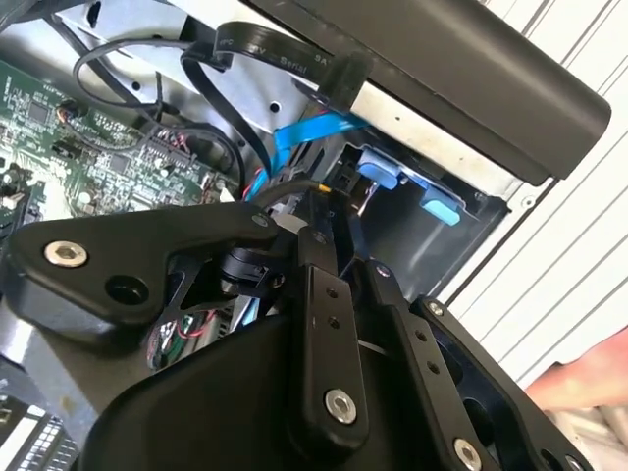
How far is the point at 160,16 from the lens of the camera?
0.590 ft

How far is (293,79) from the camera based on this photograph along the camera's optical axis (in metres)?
0.162

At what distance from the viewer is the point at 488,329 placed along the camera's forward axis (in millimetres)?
386

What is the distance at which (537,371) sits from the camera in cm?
42.3

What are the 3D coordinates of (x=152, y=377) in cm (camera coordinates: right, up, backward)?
(-2.6, -2.4, -6.4)

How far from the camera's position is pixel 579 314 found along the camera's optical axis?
1.262ft

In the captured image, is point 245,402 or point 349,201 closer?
point 245,402

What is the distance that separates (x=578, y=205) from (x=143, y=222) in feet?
1.158

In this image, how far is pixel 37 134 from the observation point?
0.282 m

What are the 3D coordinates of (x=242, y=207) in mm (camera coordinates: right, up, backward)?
(-21, 8, -115)

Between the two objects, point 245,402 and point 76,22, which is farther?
point 76,22

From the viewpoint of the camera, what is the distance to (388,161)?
15.4 centimetres

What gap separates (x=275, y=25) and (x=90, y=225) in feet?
0.269

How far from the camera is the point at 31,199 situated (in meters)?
0.302

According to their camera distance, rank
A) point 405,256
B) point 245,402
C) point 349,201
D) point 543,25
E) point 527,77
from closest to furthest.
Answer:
1. point 245,402
2. point 527,77
3. point 349,201
4. point 405,256
5. point 543,25

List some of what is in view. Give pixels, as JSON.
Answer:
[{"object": "blue flat wire", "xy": [312, 132]}]

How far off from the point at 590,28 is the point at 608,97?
53 millimetres

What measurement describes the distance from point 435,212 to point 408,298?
5.4 centimetres
